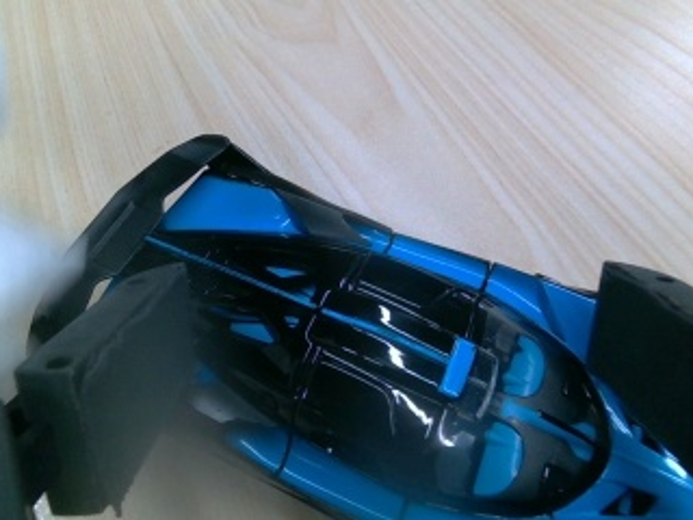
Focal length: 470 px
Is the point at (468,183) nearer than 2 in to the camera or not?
nope
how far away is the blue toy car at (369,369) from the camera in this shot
roughly 3.5 in
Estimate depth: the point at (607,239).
roughly 5.4 in
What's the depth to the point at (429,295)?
roughly 3.8 in
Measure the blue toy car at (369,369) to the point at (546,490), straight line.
roughly 1.6 in
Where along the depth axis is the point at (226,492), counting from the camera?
roughly 4.3 in
